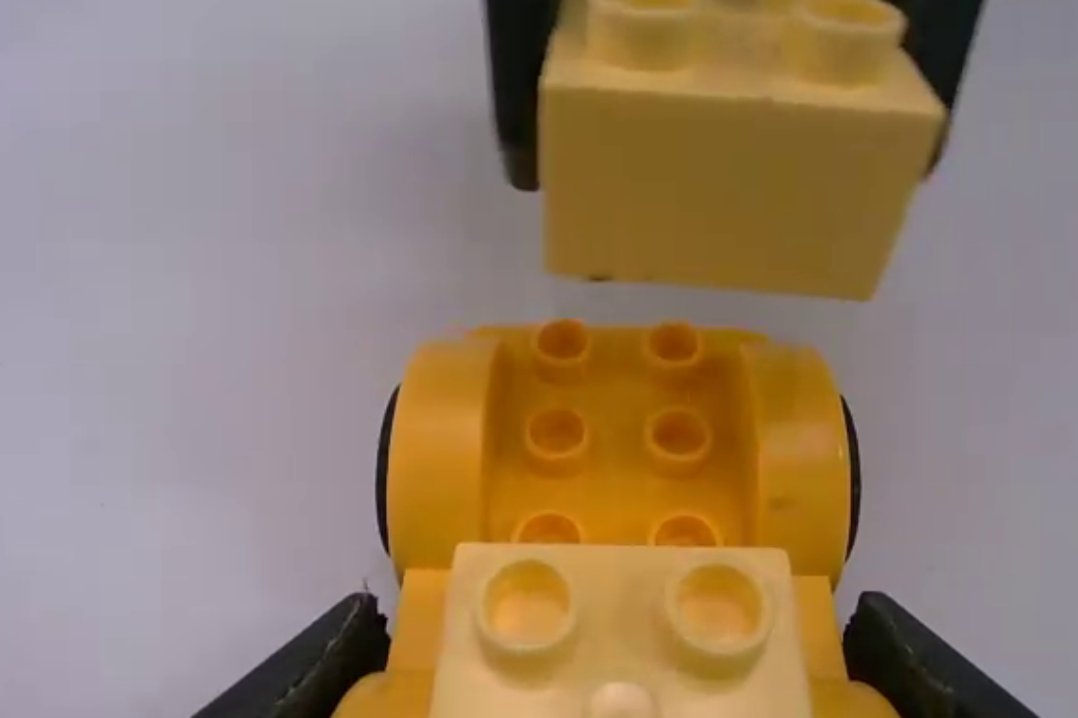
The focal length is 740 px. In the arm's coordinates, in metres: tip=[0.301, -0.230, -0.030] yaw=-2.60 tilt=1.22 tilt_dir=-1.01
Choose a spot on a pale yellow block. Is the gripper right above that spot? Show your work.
Pale yellow block: at (622, 703)
Going straight down, the gripper lands at: (605, 639)
Error right in the image ≈ 0.003 m
Error up in the image ≈ -0.019 m
Image right, in the arm's axes = (cos(yaw), sin(yaw)) = (cos(-2.60), sin(-2.60)) = (-0.857, -0.516)
Image up, in the arm's axes = (-sin(yaw), cos(yaw)) = (0.516, -0.857)
Move = error right * image right + error up * image up = 0.003 * (-0.857, -0.516) + (-0.019) * (0.516, -0.857) = (-0.012, 0.015) m
Goal = tip + move = (0.301, -0.230) + (-0.012, 0.015) = (0.289, -0.215) m
Distance to move = sqrt((-0.012)^2 + 0.015^2) = 0.019 m
Lined up (within 0.02 m)? 0.019 < 0.02, so yes
